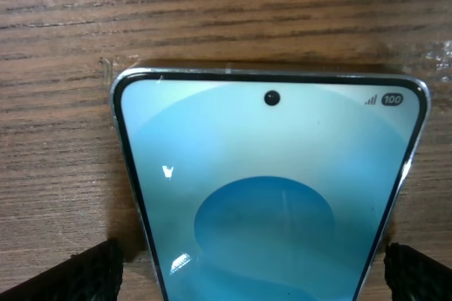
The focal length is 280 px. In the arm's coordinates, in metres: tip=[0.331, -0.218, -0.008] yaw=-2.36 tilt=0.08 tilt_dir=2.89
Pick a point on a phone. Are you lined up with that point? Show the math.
Phone: at (270, 151)
Spot straight below the gripper: (256, 257)
Gap right in the image ≈ 0.003 m
Gap up in the image ≈ 0.044 m
Image right, in the arm's axes = (cos(yaw), sin(yaw)) = (cos(-2.36), sin(-2.36)) = (-0.710, -0.704)
Image up, in the arm's axes = (-sin(yaw), cos(yaw)) = (0.704, -0.710)
Move = gap right · image right + gap up · image up = 0.003 · (-0.710, -0.704) + 0.044 · (0.704, -0.710) = (0.029, -0.033) m
New position = tip + move = (0.331, -0.218) + (0.029, -0.033) = (0.360, -0.251) m
Length of the move = √(0.029² + (-0.033)²) = 0.044 m
Lined up (within 0.02 m)? 0.044 ≥ 0.02, so no
